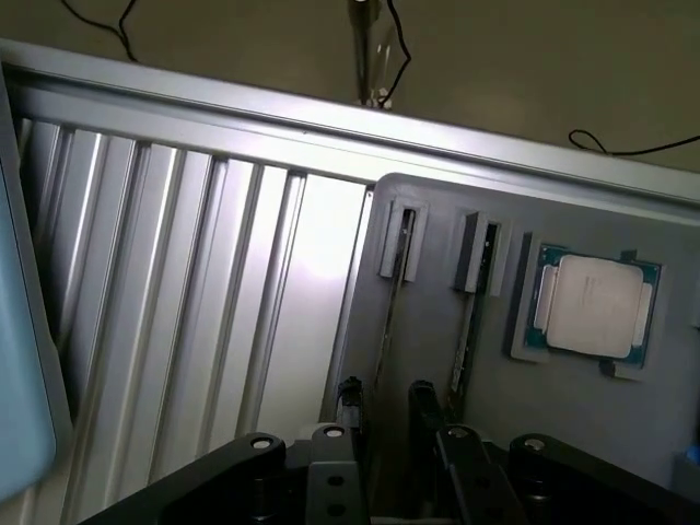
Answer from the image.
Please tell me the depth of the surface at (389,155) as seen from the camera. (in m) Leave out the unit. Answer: 0.215
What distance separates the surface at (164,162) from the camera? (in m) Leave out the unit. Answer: 0.214
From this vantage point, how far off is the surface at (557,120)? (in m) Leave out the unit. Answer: 1.057
